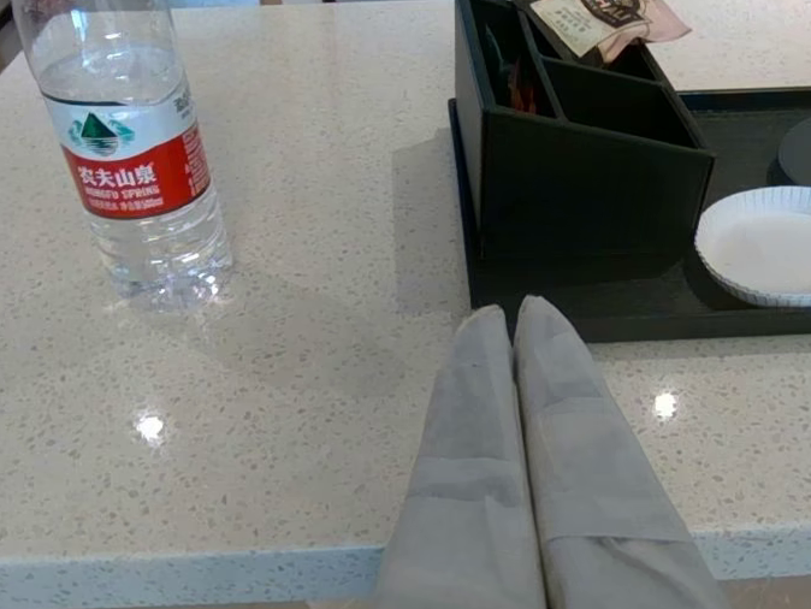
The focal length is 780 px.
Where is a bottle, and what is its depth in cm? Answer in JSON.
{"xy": [93, 13], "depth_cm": 27.8}
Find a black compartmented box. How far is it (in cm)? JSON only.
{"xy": [596, 172], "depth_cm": 37.5}
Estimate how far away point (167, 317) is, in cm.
40.7
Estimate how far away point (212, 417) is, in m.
0.35
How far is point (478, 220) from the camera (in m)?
0.40
